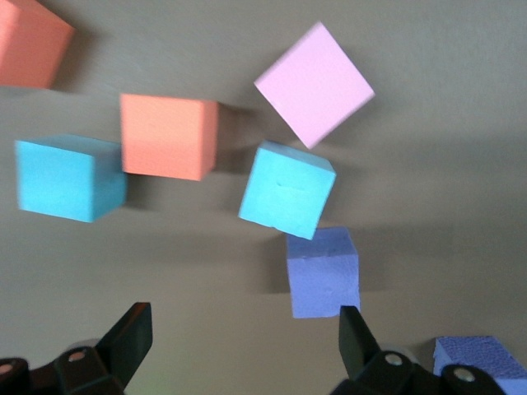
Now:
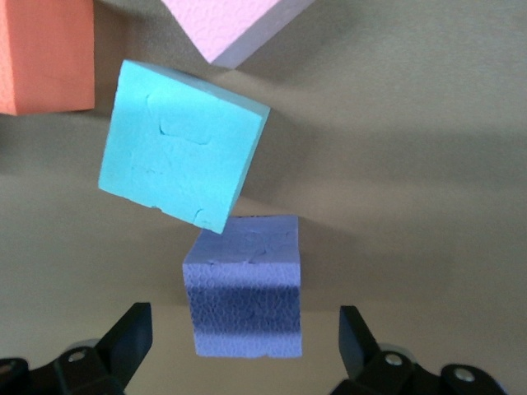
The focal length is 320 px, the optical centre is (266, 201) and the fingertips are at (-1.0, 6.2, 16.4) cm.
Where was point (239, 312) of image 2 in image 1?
[321, 287]
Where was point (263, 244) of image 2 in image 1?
[331, 245]
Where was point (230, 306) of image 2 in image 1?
[315, 284]
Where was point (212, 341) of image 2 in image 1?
[303, 307]
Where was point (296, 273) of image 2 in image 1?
[355, 260]
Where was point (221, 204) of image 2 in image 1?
[310, 222]
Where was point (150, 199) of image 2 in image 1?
[270, 222]
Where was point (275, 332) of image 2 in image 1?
[343, 299]
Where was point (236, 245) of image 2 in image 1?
[315, 246]
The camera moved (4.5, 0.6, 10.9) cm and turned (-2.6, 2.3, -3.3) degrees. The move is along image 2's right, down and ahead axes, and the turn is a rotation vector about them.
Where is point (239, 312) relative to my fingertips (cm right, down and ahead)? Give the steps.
In image 1: (321, 287)
Lens distortion: small
With the camera's turn undone = (321, 287) rotated by (2.6, -2.3, 3.3) degrees = (303, 274)
Disparity in x = 303 - 239 = 64 px
Pixels from centre = 303 - 266 = 37 px
Depth = (focal length · move right - pixels from centre · move ahead) / disparity = (320 · 4.5 - 37 · 10.9) / 64 = (1440 - 403.3) / 64 = 1036.7 / 64 = 16.2 cm
Right of the camera = (x - centre x) · depth / focal length = (239 - 266) · 16.2 / 320 = -1.4 cm
Down from the camera = (y - centre y) · depth / focal length = (312 - 201) · 16.2 / 320 = 5.6 cm
From the fingertips = (right, down, depth) - fingertips = (-1.4, 5.6, 16.2) - (-1.0, 6.2, 16.4) = (-0.4, -0.6, -0.2) cm
Between the fingers? yes
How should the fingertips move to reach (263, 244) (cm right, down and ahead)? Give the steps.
In image 1: (331, 245)
Lens distortion: small
With the camera's turn undone = (331, 245) rotated by (2.6, -2.3, 3.3) degrees = (315, 233)
Disparity in x = 315 - 263 = 52 px
Pixels from centre = 315 - 266 = 49 px
Depth = (focal length · move right - pixels from centre · move ahead) / disparity = (320 · 4.5 - 49 · 10.9) / 52 = (1440 - 534.1) / 52 = 905.9 / 52 = 17.4 cm
Right of the camera = (x - centre x) · depth / focal length = (263 - 266) · 17.4 / 320 = -0.2 cm
Down from the camera = (y - centre y) · depth / focal length = (244 - 201) · 17.4 / 320 = 2.3 cm
From the fingertips = (right, down, depth) - fingertips = (-0.2, 2.3, 17.4) - (-1.0, 6.2, 16.4) = (0.8, -3.9, 1.0) cm
Between the fingers? no
